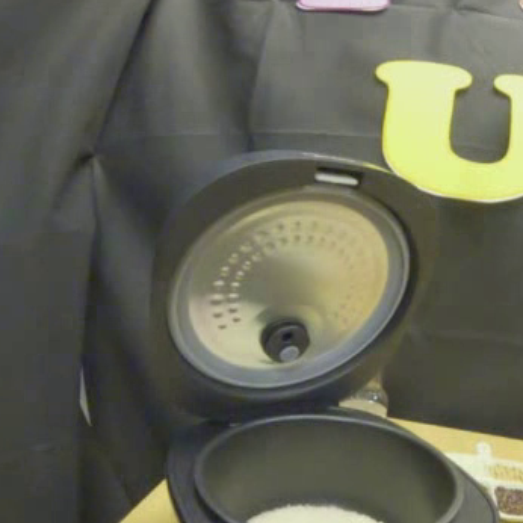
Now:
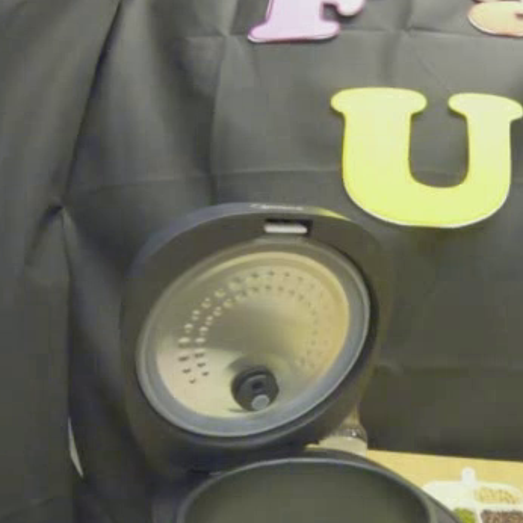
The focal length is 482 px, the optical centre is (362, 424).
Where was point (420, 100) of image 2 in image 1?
[466, 77]
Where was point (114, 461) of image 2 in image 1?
[124, 412]
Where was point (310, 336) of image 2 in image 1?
[345, 291]
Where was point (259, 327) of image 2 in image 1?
[295, 277]
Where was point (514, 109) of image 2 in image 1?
out of view
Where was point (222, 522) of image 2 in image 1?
[242, 474]
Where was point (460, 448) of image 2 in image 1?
[476, 422]
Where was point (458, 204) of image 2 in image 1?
[496, 181]
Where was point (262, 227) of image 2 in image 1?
[312, 175]
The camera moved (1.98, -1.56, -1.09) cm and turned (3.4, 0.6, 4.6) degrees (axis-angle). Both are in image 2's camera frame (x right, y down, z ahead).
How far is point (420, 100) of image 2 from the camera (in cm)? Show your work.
In image 1: (466, 77)
Lens distortion: too large to triangulate
Depth by eye ≈ 70.1 cm
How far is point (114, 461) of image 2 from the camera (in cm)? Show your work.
In image 1: (124, 412)
Lens distortion: too large to triangulate
Depth by eye ≈ 97.7 cm
